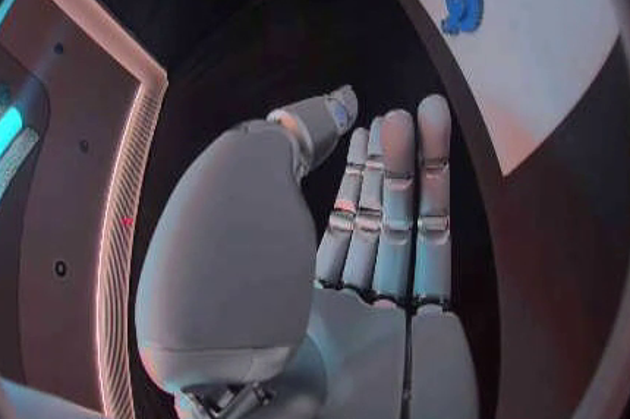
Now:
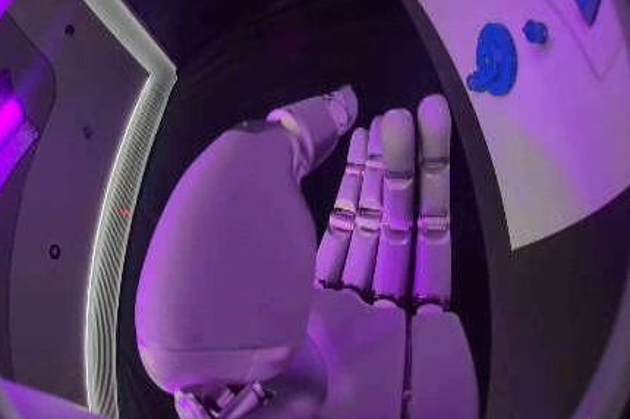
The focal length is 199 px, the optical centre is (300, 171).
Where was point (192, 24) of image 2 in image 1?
[179, 27]
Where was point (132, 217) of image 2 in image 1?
[135, 224]
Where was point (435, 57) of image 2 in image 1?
[414, 17]
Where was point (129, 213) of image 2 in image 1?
[132, 221]
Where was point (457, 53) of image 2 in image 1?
[432, 6]
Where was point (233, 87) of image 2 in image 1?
[224, 81]
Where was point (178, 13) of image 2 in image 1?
[164, 19]
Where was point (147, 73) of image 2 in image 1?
[138, 82]
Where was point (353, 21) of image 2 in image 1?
[337, 2]
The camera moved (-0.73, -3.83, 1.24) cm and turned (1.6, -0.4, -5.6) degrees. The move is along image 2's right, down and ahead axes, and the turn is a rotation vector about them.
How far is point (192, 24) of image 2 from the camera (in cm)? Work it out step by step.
Match in image 1: (179, 27)
Lens distortion: too large to triangulate
Estimated depth ≈ 123.8 cm
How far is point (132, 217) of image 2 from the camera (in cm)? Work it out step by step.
Match in image 1: (135, 224)
Lens distortion: too large to triangulate
Estimated depth ≈ 103.5 cm
